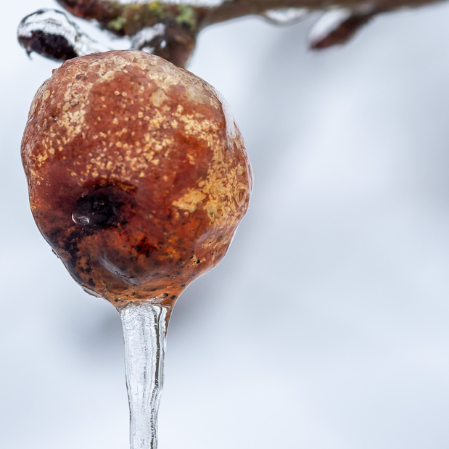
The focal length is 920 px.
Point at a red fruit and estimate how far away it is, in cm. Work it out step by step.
Pixel: (135, 175)
Edges: (95, 55), (175, 299)
Span in pixels = sqrt((175 - 95)^2 + (299 - 55)^2) = 257 px
Real span: about 2.7 cm
Depth = focal length * real span / span in pixels = 920 * 2.7 / 257 = 9.7 cm
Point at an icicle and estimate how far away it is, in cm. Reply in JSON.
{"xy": [143, 376], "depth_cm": 10.6}
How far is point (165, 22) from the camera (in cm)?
11.8
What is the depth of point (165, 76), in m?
0.095
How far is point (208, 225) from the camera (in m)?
0.096
